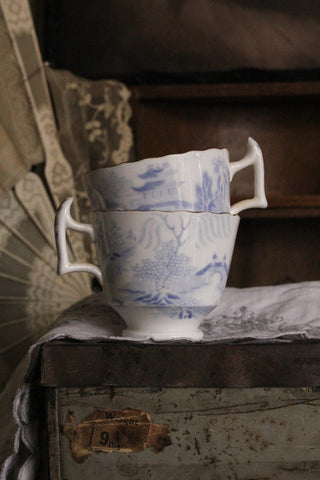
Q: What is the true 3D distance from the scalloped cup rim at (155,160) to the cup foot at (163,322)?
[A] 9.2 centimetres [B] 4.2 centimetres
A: A
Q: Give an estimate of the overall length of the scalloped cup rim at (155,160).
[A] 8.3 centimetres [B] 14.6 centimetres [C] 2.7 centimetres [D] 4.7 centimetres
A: A
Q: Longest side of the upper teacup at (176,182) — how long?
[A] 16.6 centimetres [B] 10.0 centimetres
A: B
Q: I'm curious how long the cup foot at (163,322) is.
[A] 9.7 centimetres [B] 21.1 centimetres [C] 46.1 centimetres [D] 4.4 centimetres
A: D
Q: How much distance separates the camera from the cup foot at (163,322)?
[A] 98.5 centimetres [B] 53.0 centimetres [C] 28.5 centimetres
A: B
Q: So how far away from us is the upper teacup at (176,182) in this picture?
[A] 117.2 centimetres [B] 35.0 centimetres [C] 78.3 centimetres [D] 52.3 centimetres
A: D
